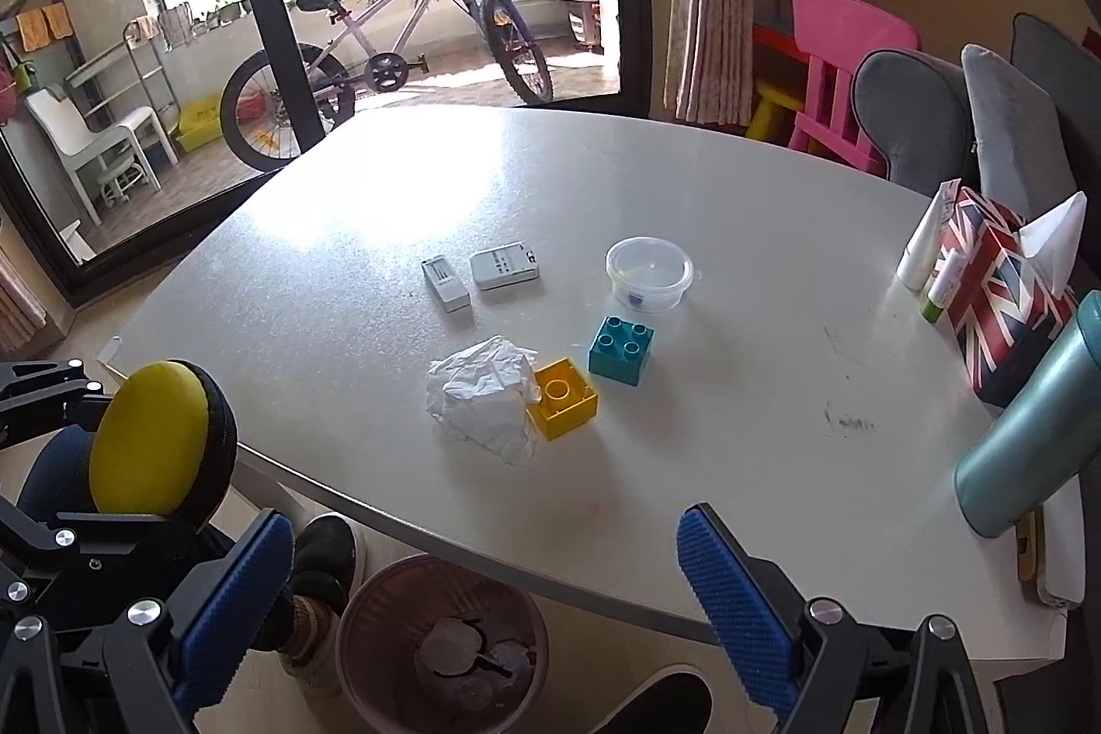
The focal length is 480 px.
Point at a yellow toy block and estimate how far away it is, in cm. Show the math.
Pixel: (564, 398)
Endpoints: (537, 369), (578, 427)
Span in the image = sqrt((578 - 537)^2 + (427 - 369)^2) = 71 px
True span: about 3.9 cm
Depth = focal length * true span / span in the image = 480 * 3.9 / 71 = 26.4 cm
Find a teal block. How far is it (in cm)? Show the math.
Pixel: (623, 349)
Endpoints: (610, 380), (628, 321)
Span in the image = sqrt((628 - 610)^2 + (380 - 321)^2) = 62 px
True span: about 3.7 cm
Depth = focal length * true span / span in the image = 480 * 3.7 / 62 = 28.6 cm
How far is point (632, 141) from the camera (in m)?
0.470
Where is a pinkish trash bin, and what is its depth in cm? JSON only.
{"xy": [444, 647], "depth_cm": 56.8}
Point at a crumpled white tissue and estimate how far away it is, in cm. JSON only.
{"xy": [487, 406], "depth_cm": 24.3}
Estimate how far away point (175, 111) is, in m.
2.163
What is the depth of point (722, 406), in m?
0.255
